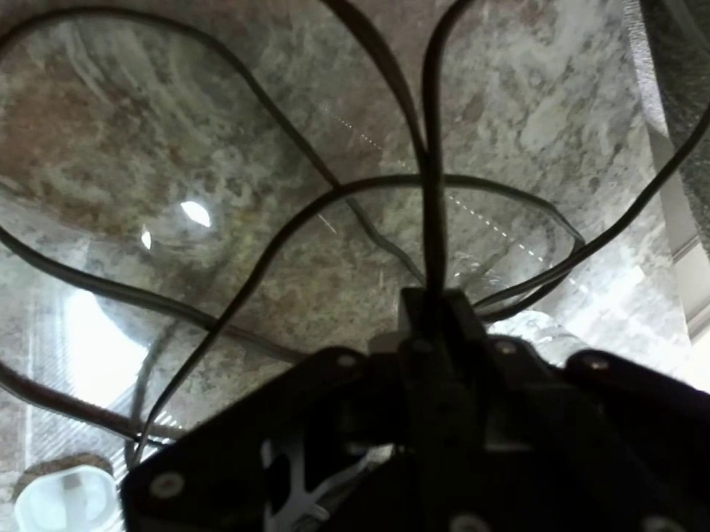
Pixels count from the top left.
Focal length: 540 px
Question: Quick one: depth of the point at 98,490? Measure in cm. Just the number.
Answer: 21.3

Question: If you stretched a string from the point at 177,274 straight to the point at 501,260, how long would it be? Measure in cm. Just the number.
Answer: 14.8

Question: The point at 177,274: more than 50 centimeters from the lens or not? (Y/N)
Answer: N

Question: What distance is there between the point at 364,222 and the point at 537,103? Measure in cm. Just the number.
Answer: 8.3

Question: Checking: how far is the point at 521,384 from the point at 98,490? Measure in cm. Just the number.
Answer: 18.3

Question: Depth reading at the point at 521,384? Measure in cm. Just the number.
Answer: 11.0

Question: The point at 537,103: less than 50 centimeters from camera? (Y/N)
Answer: Y

